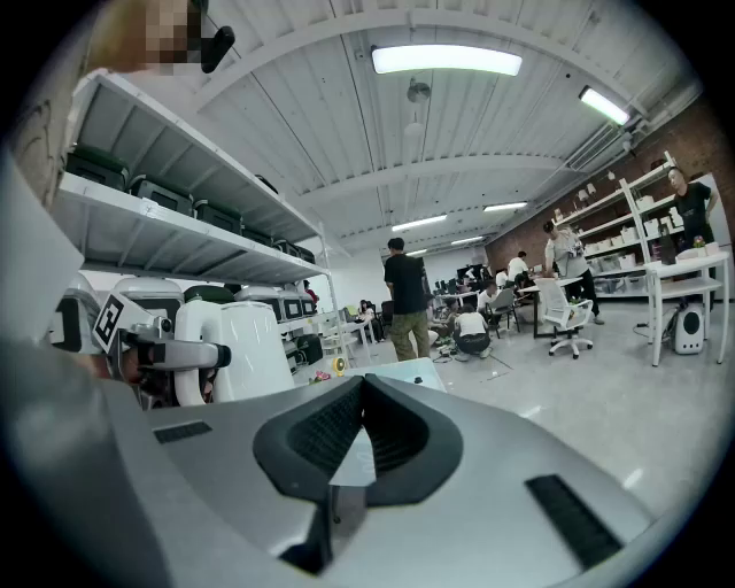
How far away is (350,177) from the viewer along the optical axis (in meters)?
2.325

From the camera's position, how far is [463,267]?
16.019ft

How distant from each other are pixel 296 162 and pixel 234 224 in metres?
1.662

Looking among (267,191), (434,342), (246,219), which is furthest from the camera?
(434,342)

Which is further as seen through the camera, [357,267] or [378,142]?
[357,267]

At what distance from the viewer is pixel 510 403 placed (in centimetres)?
104.4

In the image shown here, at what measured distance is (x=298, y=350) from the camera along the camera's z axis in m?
1.351

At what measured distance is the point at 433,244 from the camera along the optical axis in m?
4.947

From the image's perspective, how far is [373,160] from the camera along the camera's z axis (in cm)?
204.4

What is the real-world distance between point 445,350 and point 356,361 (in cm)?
159.5

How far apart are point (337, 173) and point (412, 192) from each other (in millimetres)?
1524

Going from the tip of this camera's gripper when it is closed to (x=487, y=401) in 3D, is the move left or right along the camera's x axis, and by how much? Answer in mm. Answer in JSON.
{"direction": "right", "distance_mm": 1034}

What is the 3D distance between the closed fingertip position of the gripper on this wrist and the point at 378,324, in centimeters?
418.2

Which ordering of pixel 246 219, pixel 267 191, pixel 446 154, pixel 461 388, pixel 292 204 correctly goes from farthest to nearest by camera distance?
1. pixel 292 204
2. pixel 446 154
3. pixel 461 388
4. pixel 246 219
5. pixel 267 191

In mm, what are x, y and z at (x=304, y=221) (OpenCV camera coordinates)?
(-558, -607, 1388)

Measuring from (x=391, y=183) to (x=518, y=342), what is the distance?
3027mm

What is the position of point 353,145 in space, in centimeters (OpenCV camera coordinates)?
(-19.9, -175.6, 172.2)

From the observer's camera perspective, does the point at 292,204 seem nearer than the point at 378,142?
No

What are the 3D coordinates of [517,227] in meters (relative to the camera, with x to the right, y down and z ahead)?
(4.480, -1.931, 4.171)

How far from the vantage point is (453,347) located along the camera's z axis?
2616mm

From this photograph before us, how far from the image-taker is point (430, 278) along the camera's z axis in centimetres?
501.4

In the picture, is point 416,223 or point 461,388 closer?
point 461,388

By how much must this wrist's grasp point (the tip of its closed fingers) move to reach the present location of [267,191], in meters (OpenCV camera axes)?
(-0.621, -0.668, 0.782)

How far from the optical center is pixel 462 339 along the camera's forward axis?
2.106m

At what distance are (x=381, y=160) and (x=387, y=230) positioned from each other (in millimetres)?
2365

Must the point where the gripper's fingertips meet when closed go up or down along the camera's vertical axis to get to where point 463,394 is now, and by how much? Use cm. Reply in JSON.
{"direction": "down", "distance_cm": 94.5}

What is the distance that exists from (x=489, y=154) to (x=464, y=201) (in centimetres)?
156.9
